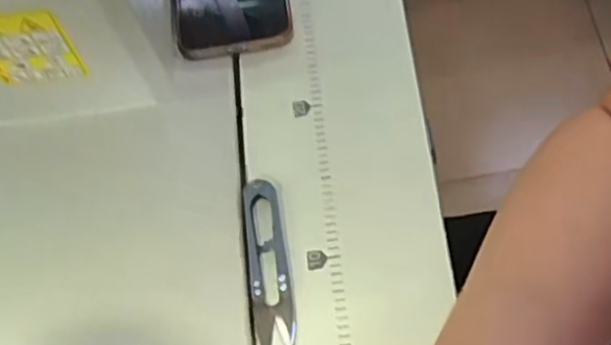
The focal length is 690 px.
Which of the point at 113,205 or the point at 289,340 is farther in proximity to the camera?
the point at 113,205

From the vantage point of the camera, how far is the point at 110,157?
1.420 ft

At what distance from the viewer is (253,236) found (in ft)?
1.327

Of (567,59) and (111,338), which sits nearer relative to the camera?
(111,338)

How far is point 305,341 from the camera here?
0.379 m

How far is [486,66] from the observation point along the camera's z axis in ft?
4.216

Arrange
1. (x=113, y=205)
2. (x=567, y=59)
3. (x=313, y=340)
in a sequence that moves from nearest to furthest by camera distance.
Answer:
(x=313, y=340) → (x=113, y=205) → (x=567, y=59)

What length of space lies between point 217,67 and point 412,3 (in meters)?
0.979

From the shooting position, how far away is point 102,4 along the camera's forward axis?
1.169ft

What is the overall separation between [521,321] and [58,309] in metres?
0.266

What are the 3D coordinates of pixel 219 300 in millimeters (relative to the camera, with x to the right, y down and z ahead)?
(-47, 71, 392)

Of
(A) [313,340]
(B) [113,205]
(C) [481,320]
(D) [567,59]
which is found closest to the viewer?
(C) [481,320]

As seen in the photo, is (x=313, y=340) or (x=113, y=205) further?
(x=113, y=205)

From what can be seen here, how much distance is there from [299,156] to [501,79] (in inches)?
38.07

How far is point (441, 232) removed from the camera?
38.8cm

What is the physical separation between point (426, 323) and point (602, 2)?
106.0 cm

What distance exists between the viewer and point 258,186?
1.350 feet

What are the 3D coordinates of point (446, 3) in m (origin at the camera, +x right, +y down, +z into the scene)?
(0.277, -0.330, 1.325)

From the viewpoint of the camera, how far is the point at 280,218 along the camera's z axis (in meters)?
0.408

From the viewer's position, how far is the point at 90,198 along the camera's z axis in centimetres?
42.5

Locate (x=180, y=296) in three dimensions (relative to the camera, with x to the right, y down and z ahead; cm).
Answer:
(-6.9, 6.9, 39.4)

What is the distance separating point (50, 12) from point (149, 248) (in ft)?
0.459

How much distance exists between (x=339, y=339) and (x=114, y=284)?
0.434 ft
